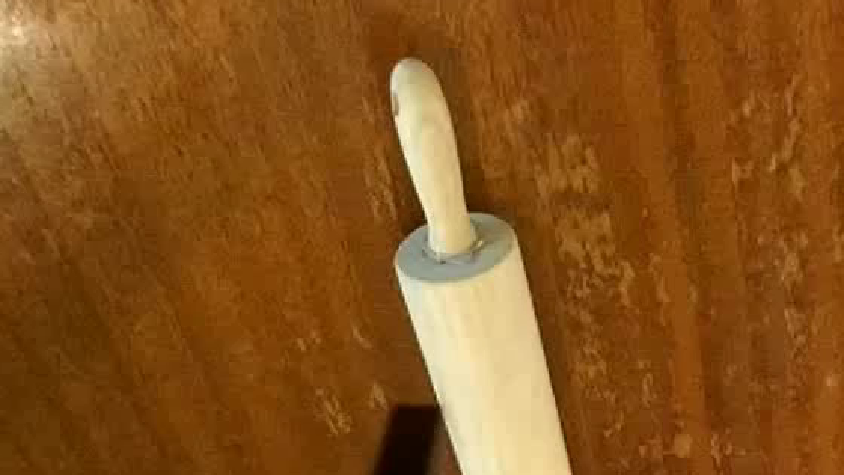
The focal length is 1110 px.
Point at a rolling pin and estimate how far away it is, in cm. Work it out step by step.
Pixel: (505, 418)
Opposite edges: (426, 367), (540, 335)
Size in the image = √((540 - 426)² + (367 - 335)²) = 118 px
Actual size ≈ 5.7 cm
Distance from the camera = focal length × actual size / size in the image = 1110 × 5.7 / 118 = 53.6 cm
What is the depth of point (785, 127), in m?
0.553
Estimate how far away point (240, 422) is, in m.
0.565
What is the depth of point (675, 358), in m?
0.622
